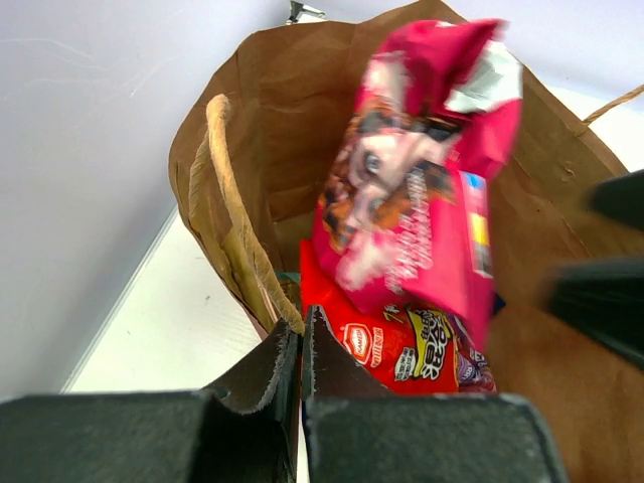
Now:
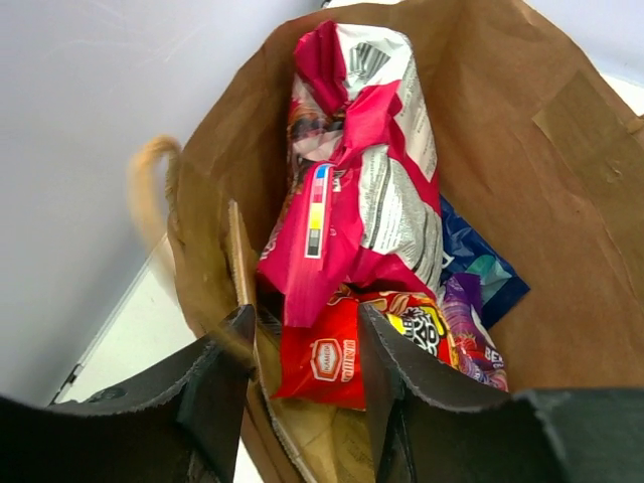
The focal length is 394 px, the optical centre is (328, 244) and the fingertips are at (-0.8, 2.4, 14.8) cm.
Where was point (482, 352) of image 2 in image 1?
[467, 352]
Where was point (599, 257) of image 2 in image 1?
[563, 250]
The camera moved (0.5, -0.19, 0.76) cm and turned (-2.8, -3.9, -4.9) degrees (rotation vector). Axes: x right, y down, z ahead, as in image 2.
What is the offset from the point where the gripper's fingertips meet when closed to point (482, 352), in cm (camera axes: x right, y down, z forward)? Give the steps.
Match in image 1: (467, 352)
Lens distortion: small
Without the rotation = (467, 352) rotated by (2.8, 3.9, 4.9) degrees = (487, 347)
Disparity in x = 487 - 482 = 5 px, too small to triangulate
Depth by eye ≈ 29.5 cm
Right of the camera = (x - centre x) * depth / focal length = (482 - 328) * 29.5 / 394 = 11.5 cm
Down from the camera = (y - centre y) * depth / focal length = (352 - 244) * 29.5 / 394 = 8.1 cm
From the fingertips = (right, down, depth) - fingertips = (11.5, 8.1, 29.5) - (-0.8, 2.4, 14.8) = (12.3, 5.7, 14.7) cm
Would closing now pinch that exact spot? no
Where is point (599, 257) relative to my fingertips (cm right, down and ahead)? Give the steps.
Match in image 1: (563, 250)
Lens distortion: small
Without the rotation = (563, 250) rotated by (2.8, 3.9, 4.9) degrees = (600, 253)
Disparity in y = 253 - 257 = -4 px, too small to triangulate
Depth by eye ≈ 23.8 cm
Right of the camera ≈ 16.6 cm
Down from the camera ≈ 0.8 cm
From the fingertips = (right, down, depth) - fingertips = (16.6, 0.8, 23.8) - (-0.8, 2.4, 14.8) = (17.4, -1.6, 9.0) cm
Would closing now pinch that exact spot? no
